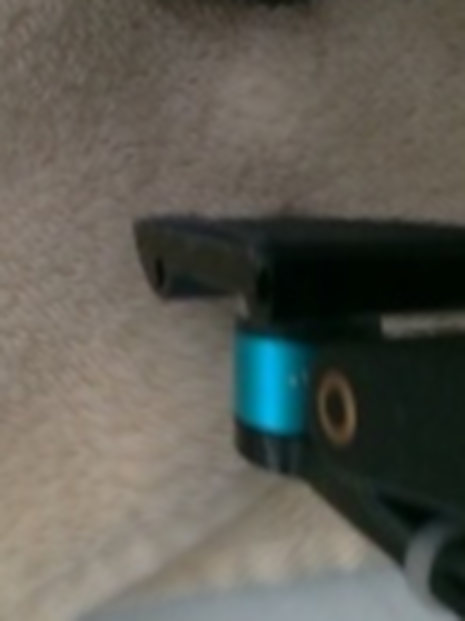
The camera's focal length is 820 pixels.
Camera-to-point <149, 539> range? About 105 mm.
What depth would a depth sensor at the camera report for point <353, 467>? About 73 mm.
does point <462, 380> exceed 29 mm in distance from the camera Yes.
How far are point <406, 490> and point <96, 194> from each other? About 61 mm.
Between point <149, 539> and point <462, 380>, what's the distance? About 56 mm.
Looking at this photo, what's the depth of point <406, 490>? About 67 mm.
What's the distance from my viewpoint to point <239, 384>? About 88 mm.
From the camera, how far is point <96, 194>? About 110 mm.
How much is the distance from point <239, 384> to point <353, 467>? About 18 mm.
